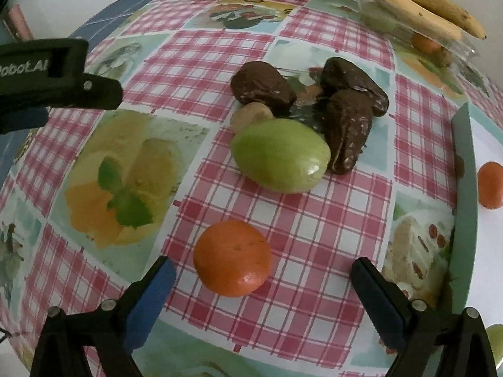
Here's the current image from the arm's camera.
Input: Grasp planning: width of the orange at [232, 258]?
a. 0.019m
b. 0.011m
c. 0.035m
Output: c
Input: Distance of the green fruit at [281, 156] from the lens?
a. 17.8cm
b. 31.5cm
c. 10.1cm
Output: c
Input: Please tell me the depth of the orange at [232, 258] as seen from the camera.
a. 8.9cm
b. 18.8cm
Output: a
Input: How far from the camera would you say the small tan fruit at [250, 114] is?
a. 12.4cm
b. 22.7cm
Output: a
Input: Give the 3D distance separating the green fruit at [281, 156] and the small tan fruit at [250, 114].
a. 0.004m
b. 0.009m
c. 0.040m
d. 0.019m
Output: c
